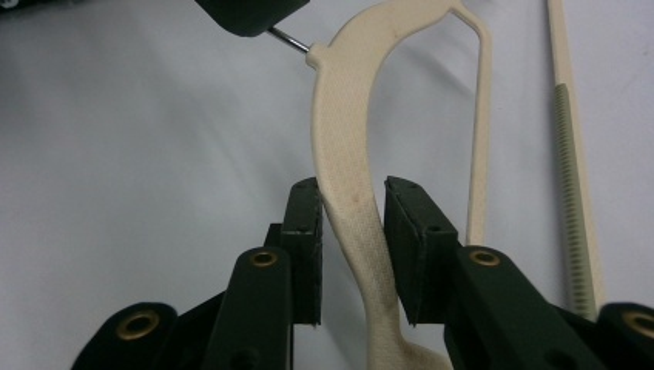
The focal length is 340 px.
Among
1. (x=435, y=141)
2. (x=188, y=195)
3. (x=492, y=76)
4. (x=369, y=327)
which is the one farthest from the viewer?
(x=492, y=76)

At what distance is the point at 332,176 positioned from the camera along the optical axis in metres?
0.09

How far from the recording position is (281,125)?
0.16 metres

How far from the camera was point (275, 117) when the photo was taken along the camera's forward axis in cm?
15.8

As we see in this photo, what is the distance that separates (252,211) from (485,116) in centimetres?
12.3

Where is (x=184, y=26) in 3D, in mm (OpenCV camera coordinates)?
(-79, -88, 185)

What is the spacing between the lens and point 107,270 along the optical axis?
0.12 m

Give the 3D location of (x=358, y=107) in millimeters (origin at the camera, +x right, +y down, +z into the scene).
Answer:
(9, -21, 92)

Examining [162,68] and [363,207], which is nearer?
[363,207]

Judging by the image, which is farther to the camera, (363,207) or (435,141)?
(435,141)

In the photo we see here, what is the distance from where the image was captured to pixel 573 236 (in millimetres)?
138

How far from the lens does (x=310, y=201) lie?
8.5cm

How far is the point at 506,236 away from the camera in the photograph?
0.449 ft

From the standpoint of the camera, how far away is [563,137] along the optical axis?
0.17 metres

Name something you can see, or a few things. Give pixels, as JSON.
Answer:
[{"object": "hanger", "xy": [340, 100]}, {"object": "thin metal hook wire", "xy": [289, 37]}]

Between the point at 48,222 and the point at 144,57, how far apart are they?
0.09 metres

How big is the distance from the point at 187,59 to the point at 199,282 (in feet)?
0.38

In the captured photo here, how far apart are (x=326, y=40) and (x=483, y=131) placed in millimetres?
97
